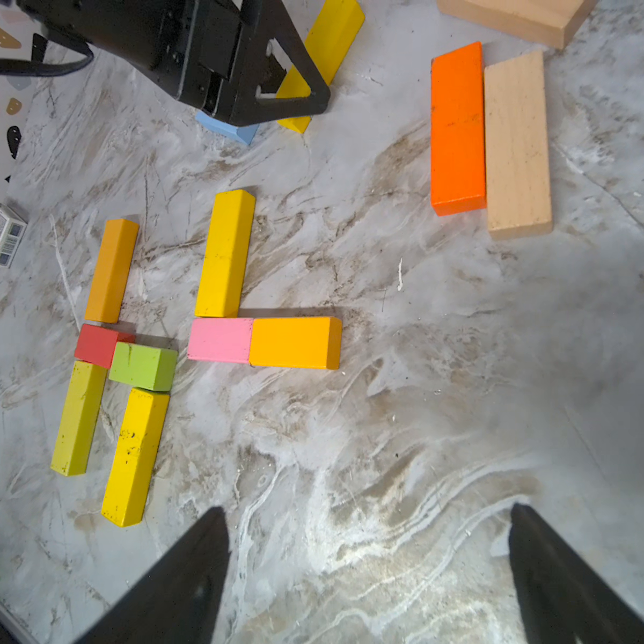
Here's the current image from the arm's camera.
the pink block @ (218,343) distance from fingertips:
7.4 inches
end effector to the orange block @ (458,90) axial:
6.8 inches
the orange block @ (458,90) sideways distance from gripper:
Right: 1.9 inches
fingertips to the yellow block @ (218,298) along approach axis:
6.8 inches
gripper line to the orange block @ (458,90), vertical (wrist cam):
Up: 4.1 inches
